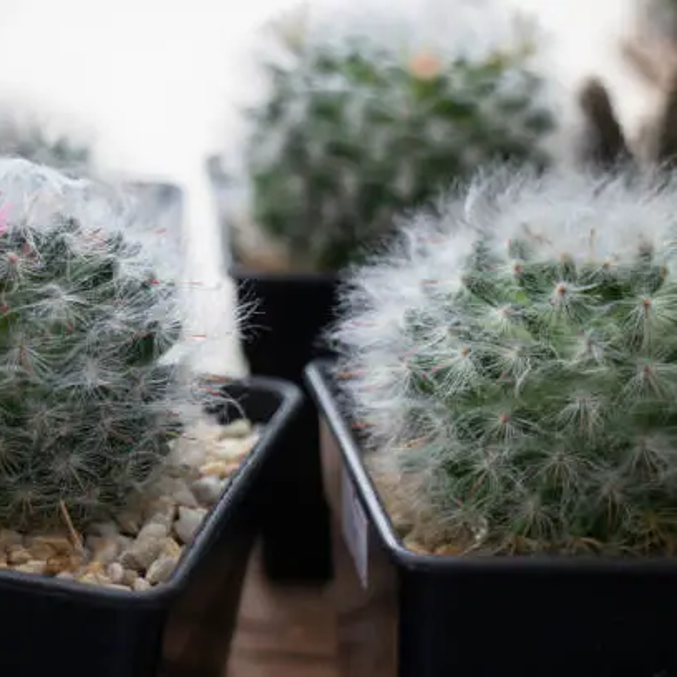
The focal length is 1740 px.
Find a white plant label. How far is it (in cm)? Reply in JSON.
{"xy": [354, 528], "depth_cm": 28.7}
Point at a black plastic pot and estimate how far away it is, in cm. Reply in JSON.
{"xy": [299, 465], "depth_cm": 33.0}
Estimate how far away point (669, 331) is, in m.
0.26
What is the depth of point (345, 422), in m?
0.30
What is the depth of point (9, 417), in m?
0.25
